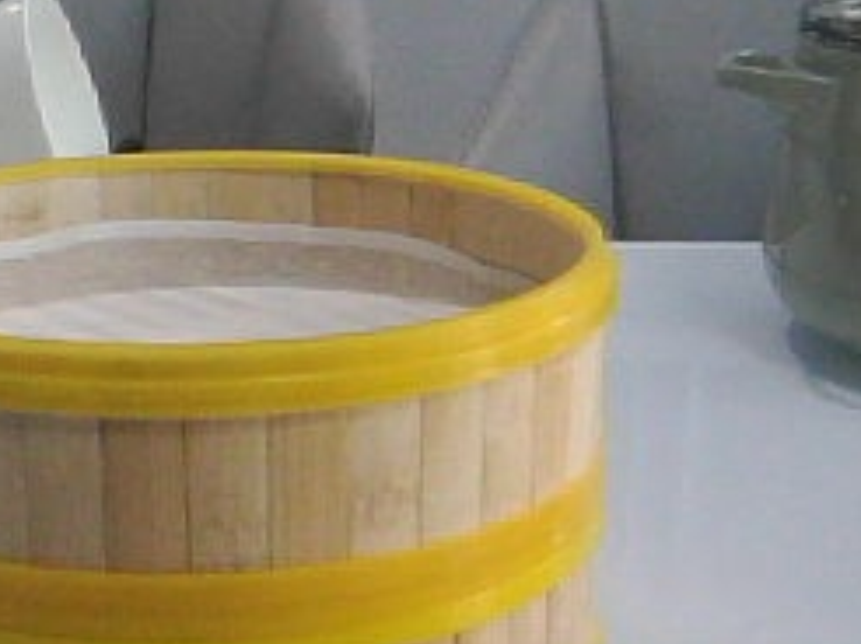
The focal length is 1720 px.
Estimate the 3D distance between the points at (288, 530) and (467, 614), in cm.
5.2
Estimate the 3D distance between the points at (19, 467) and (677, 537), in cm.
29.2
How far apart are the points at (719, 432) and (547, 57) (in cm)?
46.9
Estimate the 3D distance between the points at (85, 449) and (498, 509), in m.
0.097
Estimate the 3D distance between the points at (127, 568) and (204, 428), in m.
0.036
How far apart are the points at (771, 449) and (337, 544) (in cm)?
33.6
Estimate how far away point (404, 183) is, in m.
0.536
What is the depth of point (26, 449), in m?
0.367
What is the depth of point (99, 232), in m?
0.551
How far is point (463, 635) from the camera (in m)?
0.402
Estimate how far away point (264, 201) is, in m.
0.556
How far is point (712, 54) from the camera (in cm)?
109.2
